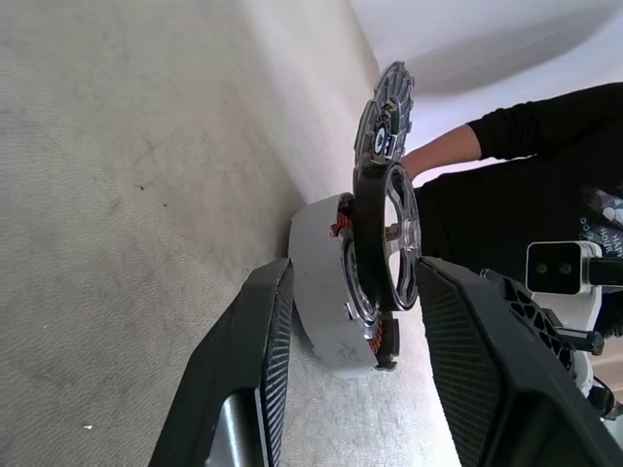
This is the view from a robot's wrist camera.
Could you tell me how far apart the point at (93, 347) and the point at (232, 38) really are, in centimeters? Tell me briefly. Straight-line distance, the point at (93, 347) to the point at (232, 38): 16.8 centimeters.
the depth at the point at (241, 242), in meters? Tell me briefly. The estimated depth of the point at (241, 242) from the camera is 0.150 meters.
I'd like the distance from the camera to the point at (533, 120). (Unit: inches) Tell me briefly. The camera is separated from the point at (533, 120) by 29.9 inches.
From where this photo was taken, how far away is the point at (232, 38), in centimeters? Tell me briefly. The camera is separated from the point at (232, 38) by 19.3 centimeters.
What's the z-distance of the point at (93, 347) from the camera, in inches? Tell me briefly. The point at (93, 347) has a depth from the camera of 3.2 inches.
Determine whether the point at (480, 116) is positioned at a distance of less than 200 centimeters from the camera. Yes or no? yes
